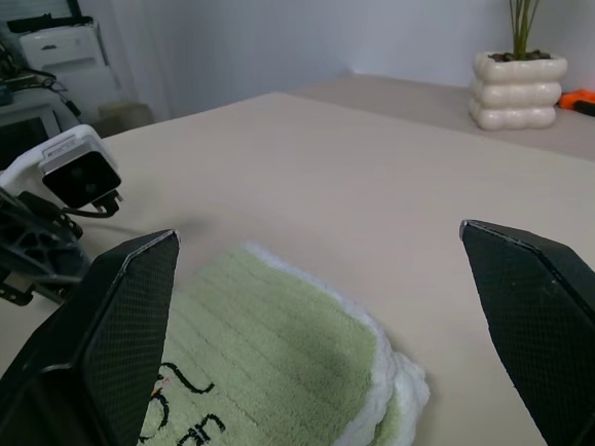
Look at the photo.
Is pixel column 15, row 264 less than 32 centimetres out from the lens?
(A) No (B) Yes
B
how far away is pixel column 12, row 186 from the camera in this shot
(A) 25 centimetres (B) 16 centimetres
A
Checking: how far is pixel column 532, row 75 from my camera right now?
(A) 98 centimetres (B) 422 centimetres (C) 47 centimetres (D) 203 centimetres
C
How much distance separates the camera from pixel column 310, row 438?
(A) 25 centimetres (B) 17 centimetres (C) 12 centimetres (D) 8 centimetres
B
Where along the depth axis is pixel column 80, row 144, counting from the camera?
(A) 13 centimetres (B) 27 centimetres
B
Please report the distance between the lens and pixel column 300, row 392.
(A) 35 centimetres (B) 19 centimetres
B
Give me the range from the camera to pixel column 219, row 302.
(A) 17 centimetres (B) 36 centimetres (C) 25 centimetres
C
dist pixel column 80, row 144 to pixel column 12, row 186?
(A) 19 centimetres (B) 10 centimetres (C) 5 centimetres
C
